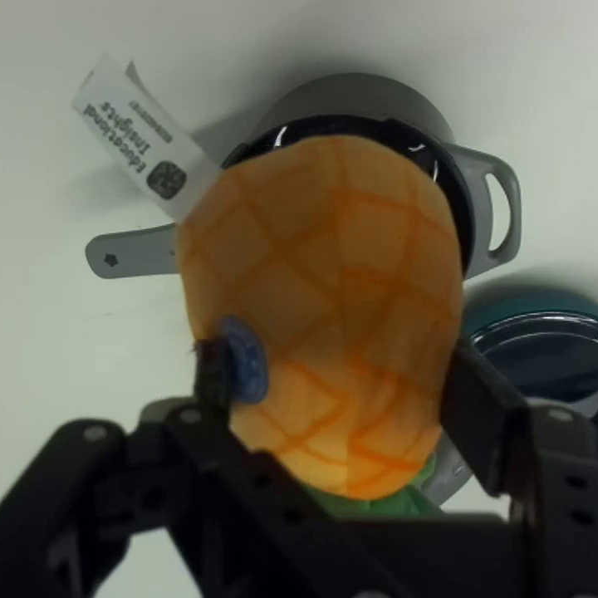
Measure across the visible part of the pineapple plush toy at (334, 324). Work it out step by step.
Real span ≈ 7.2 cm
Endpoints: (189, 324), (459, 324)
Span in pixels = 459 - 189 = 270 px
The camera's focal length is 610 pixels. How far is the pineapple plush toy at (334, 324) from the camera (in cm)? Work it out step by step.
Distance from the camera = focal length · real span / span in pixels = 610 · 7.2 / 270 = 16.3 cm
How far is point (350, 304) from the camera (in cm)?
14.8
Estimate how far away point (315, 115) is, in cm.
23.9
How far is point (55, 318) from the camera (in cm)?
42.5
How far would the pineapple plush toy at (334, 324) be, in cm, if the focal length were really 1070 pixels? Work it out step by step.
Distance from the camera = focal length · real span / span in pixels = 1070 · 7.2 / 270 = 28.5 cm
